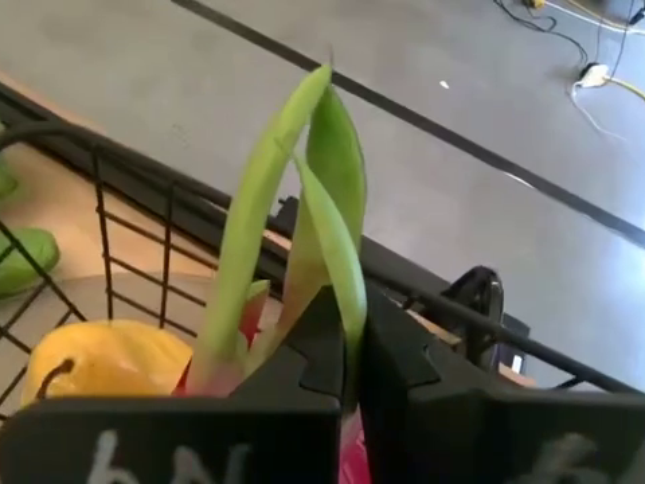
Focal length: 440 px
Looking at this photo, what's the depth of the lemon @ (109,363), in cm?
14.6cm.
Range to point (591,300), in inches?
56.4in.
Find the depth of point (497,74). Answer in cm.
200.5cm.
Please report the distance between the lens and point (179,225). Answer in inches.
9.9in.
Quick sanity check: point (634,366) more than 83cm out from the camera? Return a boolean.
True
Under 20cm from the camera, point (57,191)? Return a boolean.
False
